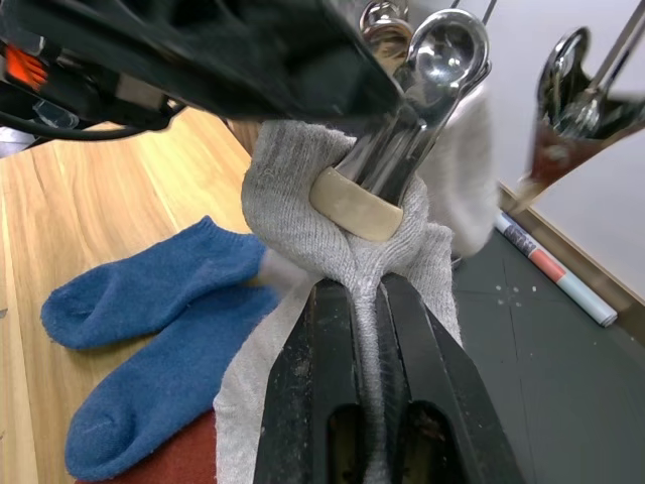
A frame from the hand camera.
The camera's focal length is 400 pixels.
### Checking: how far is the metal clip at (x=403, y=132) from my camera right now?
94 millimetres

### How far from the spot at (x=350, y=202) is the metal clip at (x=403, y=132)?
21 millimetres

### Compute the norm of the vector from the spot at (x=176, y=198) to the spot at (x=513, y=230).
1036 millimetres

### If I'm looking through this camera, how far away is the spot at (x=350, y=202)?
97 millimetres

